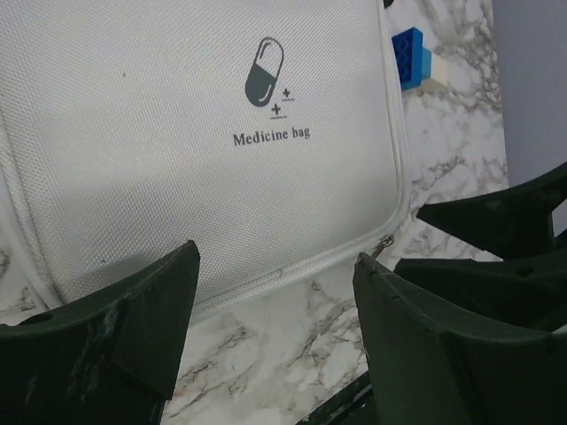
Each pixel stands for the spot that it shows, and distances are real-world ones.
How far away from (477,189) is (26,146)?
0.583m

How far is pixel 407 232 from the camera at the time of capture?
1.447 feet

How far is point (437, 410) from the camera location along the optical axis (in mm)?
69

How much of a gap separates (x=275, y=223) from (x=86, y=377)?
0.143 m

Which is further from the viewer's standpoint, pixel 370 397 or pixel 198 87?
pixel 370 397

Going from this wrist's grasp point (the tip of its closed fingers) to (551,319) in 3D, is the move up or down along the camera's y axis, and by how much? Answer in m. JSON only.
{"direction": "down", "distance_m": 0.038}

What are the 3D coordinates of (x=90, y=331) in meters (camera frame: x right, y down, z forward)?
(-0.041, 0.024, 0.072)

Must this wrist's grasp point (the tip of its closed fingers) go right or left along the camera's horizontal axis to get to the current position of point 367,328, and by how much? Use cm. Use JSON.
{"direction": "right", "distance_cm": 3.5}

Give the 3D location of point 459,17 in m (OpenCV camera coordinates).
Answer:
(0.260, -0.299, 0.514)

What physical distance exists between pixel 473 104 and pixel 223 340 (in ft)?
1.685

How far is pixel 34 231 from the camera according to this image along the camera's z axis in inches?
5.62

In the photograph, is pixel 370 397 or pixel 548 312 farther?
pixel 370 397

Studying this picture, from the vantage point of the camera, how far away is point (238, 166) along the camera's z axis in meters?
0.190

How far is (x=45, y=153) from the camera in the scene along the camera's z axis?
141mm

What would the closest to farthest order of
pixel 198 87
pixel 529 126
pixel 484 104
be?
pixel 198 87 → pixel 484 104 → pixel 529 126

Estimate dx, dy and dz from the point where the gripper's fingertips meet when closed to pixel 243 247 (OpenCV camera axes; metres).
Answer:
(-0.018, -0.001, 0.046)

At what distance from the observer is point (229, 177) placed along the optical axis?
187 mm

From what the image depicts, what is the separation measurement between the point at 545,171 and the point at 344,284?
0.482m

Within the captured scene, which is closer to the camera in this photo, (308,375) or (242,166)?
(242,166)

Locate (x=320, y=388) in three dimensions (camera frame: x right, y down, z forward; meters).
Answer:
(0.035, 0.176, 0.355)

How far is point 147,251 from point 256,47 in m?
0.124

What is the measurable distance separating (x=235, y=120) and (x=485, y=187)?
525 mm

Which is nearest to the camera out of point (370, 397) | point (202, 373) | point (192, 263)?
point (192, 263)

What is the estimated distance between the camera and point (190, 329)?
27.2cm

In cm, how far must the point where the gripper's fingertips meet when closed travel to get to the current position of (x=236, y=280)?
5.4

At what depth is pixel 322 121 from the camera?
221 millimetres

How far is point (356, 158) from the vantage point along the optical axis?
0.245m
